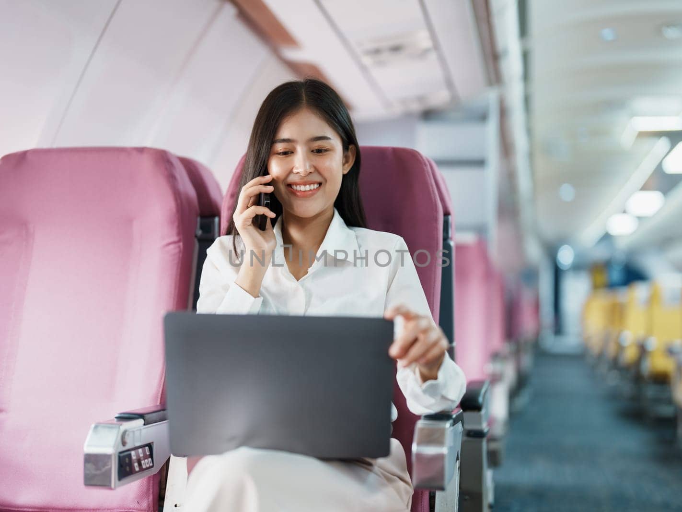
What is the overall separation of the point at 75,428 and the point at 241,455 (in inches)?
29.5

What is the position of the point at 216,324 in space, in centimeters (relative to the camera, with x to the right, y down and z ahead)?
(-24, 13, 134)

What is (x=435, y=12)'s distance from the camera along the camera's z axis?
389 cm

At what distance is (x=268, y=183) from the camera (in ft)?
5.81

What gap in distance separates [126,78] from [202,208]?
53.2 inches

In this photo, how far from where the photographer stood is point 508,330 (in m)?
7.51

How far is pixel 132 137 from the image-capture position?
333cm

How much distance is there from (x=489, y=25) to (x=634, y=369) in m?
5.11

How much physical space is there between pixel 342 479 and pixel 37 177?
1258 mm

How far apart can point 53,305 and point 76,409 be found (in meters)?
0.30

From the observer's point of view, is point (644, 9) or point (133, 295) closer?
point (133, 295)

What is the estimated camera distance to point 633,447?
5.71m

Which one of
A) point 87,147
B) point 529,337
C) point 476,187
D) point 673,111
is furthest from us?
point 529,337

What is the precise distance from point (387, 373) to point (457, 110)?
16.1ft

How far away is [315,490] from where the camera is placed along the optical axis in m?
1.34

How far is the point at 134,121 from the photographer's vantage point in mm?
3294

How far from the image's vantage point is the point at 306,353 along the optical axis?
1331 millimetres

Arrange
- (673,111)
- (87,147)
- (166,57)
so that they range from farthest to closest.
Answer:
(673,111), (166,57), (87,147)

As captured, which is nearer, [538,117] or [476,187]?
[476,187]

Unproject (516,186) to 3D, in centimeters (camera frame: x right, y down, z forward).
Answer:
(288, -114, 1129)

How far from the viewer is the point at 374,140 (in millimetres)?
6009

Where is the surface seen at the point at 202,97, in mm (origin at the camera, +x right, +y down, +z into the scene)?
(-746, -857, 3707)
